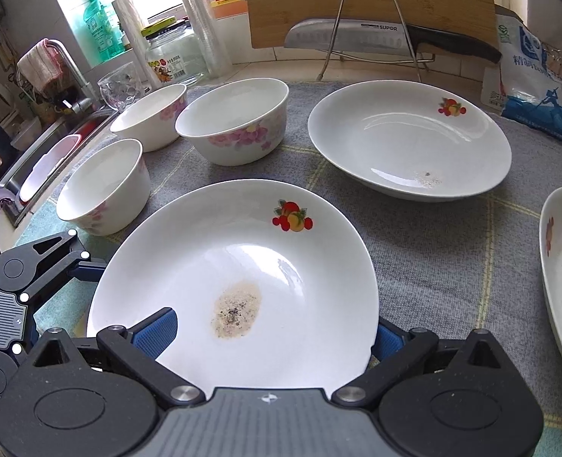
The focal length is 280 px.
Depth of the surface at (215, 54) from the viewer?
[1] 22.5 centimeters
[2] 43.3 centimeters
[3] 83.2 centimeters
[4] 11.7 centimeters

[2] 43.3 centimeters

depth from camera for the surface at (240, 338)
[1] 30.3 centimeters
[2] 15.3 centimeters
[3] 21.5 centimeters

[2] 15.3 centimeters

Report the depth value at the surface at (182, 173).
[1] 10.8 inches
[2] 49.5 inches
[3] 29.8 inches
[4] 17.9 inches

[1] 10.8 inches

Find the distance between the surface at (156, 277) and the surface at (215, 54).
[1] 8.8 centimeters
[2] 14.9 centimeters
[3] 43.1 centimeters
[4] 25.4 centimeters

[3] 43.1 centimeters

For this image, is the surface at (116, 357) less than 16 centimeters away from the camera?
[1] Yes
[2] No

[1] Yes

